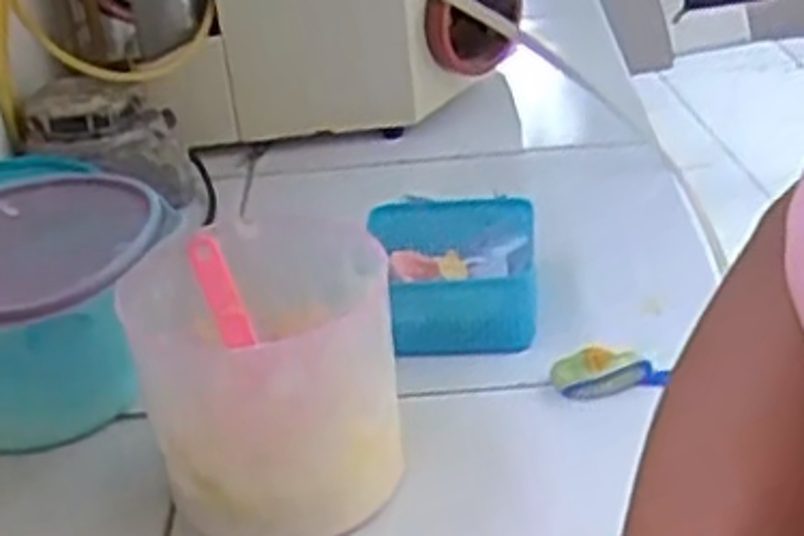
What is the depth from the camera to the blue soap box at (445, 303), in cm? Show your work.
Opposite edges: (367, 225), (535, 225)
Actual size across the line of sight ≈ 13.0 cm
Size in pixels = 535 - 367 = 168 px
Focal length ≈ 1240 px
Distance = focal length * actual size / size in pixels = 1240 * 13.0 / 168 = 96.0 cm
